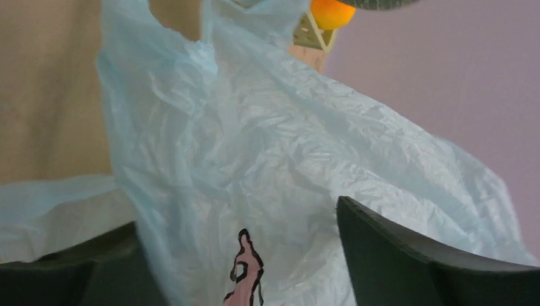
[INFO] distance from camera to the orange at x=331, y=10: 0.24 m
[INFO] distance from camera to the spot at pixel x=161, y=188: 0.12 m
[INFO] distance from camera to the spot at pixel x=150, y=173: 0.12 m
